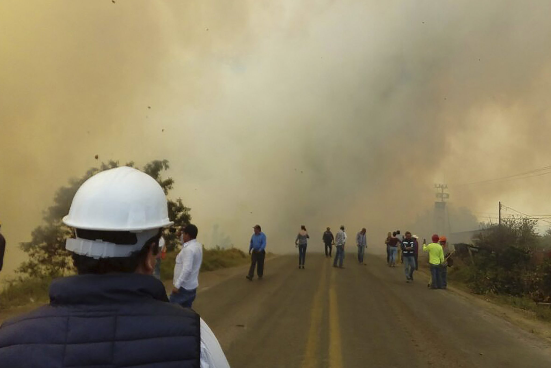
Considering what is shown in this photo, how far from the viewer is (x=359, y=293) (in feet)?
41.4

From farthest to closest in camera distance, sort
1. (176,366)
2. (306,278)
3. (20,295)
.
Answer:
(306,278) → (20,295) → (176,366)

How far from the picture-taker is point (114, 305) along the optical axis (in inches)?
55.1

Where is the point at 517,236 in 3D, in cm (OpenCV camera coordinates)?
(1312, 283, 2647)

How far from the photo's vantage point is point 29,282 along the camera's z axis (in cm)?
1264

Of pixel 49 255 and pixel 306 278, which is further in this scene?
pixel 49 255

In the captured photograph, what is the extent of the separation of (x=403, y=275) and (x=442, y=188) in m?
51.0

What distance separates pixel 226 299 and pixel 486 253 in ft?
42.0

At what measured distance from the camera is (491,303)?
12908mm

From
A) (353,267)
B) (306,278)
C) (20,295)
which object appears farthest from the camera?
(353,267)

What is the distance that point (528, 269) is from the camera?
16868mm

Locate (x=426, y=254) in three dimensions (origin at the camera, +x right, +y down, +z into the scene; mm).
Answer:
(10885, 5070, 35324)

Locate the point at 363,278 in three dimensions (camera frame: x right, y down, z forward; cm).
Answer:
(292, 313, 1618)

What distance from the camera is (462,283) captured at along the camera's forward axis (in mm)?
18206

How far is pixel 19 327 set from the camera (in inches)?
54.4

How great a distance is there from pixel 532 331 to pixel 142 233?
30.3ft

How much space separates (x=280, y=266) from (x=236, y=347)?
525 inches

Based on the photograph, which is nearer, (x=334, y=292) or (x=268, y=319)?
(x=268, y=319)

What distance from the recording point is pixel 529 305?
13732mm

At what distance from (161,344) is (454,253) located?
25803 mm

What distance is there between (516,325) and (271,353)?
5.55m

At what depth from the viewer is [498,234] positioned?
26148 millimetres

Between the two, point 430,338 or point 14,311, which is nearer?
point 430,338
